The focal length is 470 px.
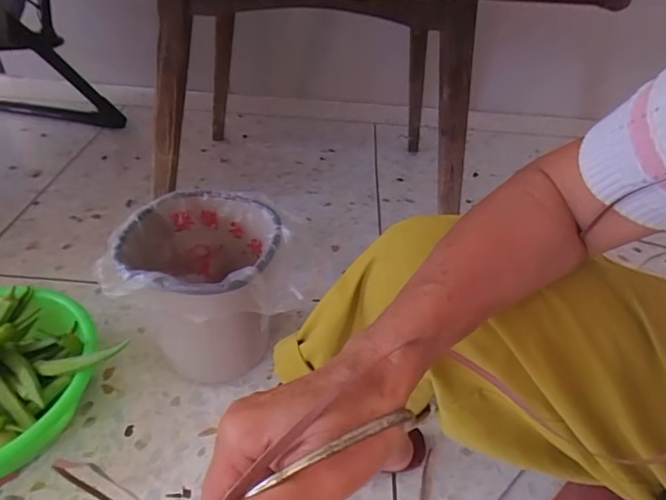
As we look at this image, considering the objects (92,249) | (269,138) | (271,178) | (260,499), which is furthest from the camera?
(269,138)

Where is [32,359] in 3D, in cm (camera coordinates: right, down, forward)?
(-49.8, 18.2, 76.9)

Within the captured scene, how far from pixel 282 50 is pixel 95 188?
26.10 inches

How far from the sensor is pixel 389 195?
1283 mm

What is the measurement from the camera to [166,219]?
761mm

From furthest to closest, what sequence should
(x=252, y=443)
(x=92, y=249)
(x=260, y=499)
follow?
(x=92, y=249), (x=252, y=443), (x=260, y=499)

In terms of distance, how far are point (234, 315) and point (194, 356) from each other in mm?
125

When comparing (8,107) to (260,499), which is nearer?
(260,499)

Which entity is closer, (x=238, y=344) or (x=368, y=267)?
(x=368, y=267)

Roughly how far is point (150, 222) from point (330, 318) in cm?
42.8

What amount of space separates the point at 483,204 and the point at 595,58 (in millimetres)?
1445

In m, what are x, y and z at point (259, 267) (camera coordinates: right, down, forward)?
(-0.103, 0.025, 0.650)

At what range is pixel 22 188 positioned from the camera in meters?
1.233

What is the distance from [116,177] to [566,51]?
1.372 meters

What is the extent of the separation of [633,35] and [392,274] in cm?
153.2

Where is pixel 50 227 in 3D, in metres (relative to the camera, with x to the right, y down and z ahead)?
(-0.678, -0.054, 1.117)

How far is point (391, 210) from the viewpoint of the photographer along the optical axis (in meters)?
1.242

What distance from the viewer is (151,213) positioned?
0.745 metres

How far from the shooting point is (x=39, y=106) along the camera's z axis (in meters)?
1.651

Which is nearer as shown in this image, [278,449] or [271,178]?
[278,449]

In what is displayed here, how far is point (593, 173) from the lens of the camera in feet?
1.011

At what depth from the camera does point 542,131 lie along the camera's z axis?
5.196ft

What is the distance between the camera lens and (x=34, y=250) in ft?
3.440
